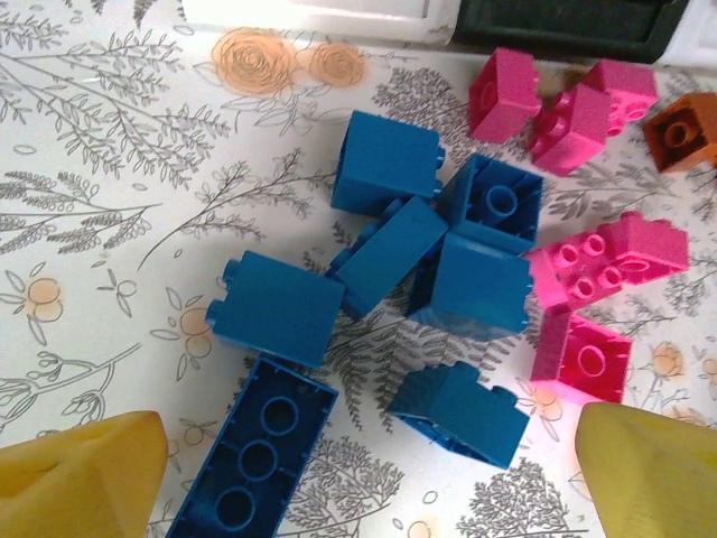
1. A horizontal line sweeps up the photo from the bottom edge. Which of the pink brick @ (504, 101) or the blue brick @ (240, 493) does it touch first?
The blue brick.
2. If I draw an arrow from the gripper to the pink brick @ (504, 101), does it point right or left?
Right.
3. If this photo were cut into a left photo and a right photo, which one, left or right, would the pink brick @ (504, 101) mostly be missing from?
Left.
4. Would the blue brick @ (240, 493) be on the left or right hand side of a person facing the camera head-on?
Right.
